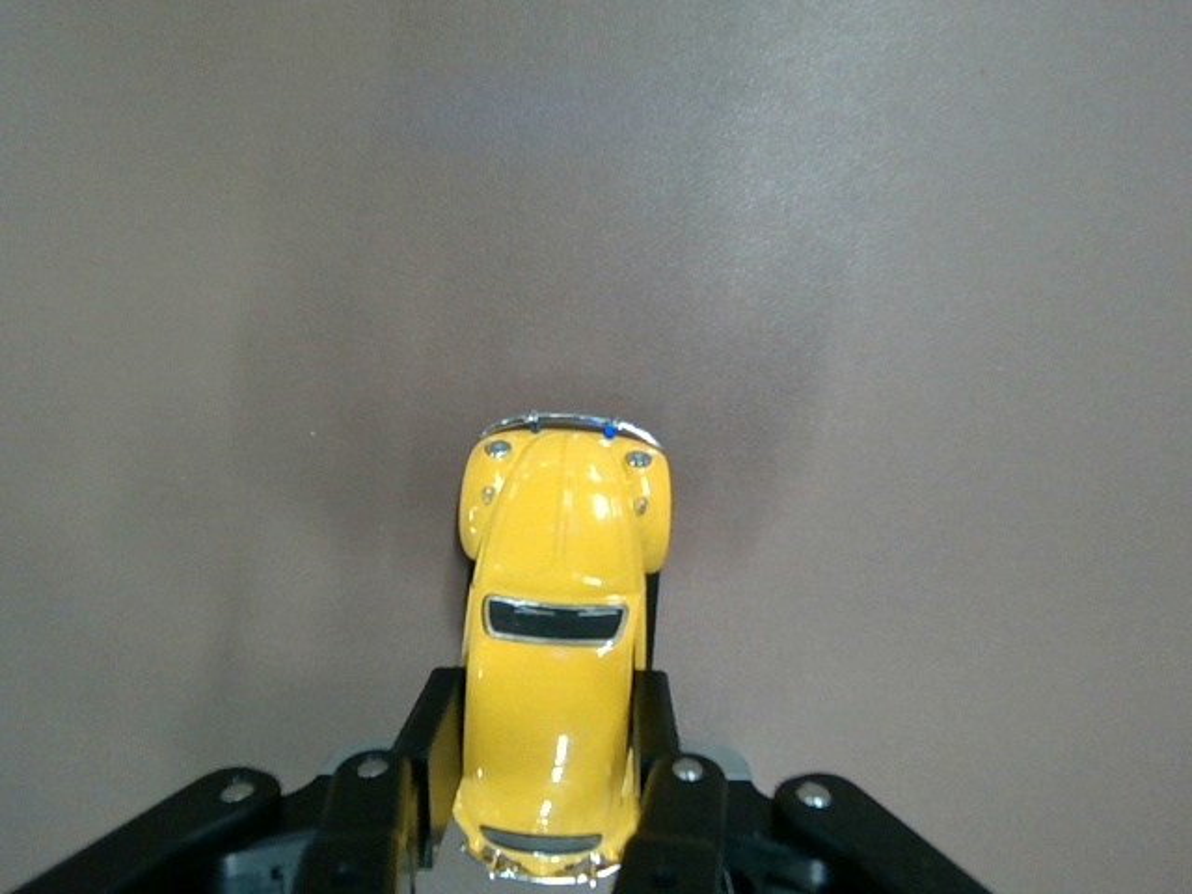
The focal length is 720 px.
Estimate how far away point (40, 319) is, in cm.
16.8
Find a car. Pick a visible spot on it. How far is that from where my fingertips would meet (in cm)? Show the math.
Where the fingertips would meet: pixel (553, 712), depth ≈ 16.4 cm
Car: pixel (565, 492), depth ≈ 14.6 cm
Forward = object depth − fingertip depth = 14.6 − 16.4 = -1.8 cm
Right of the fingertips ≈ 0.4 cm
Down from the fingertips ≈ -5.1 cm
Total distance = √(forward² + right² + down²) = √((-1.8)² + 0.4² + (-5.1)²) = 5.4 cm
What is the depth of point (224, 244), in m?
0.167
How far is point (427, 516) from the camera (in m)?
0.174
